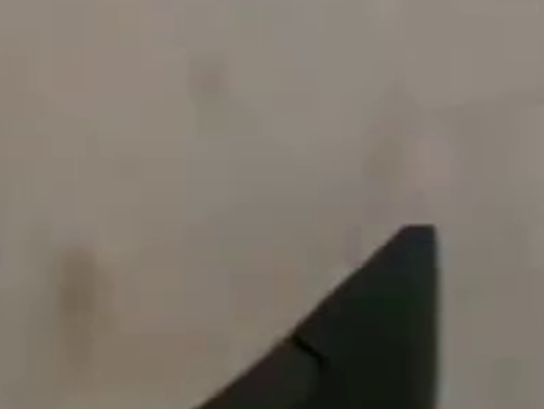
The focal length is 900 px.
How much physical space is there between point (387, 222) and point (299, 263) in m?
0.02

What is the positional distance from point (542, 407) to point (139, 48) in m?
0.11

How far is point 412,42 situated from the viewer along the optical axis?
0.599 feet

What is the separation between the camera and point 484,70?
7.12 inches

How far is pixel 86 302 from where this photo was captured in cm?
18.4

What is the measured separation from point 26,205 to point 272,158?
0.05 meters

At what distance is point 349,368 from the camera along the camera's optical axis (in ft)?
0.23

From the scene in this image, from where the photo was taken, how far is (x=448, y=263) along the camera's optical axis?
0.585 feet

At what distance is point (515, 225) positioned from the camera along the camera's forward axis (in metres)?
0.18

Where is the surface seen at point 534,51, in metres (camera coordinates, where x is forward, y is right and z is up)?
(0.180, 0.054, 0.032)

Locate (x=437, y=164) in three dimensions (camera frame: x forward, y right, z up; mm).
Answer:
(180, 34, 8)

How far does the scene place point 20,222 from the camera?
0.19 metres

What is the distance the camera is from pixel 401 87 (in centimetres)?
18.2

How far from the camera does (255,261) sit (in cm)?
18.2

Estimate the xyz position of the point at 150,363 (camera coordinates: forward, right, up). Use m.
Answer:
(0.182, -0.022, -0.030)
